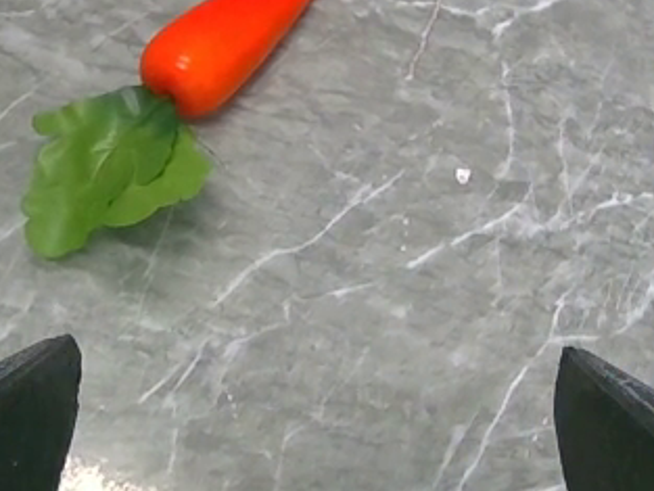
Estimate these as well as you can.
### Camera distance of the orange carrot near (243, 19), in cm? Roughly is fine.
42 cm

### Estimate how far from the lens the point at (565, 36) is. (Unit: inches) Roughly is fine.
21 in

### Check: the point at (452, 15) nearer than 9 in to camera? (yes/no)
no

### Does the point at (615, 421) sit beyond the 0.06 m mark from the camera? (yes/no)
yes

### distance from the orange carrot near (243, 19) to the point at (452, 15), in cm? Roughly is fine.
15 cm

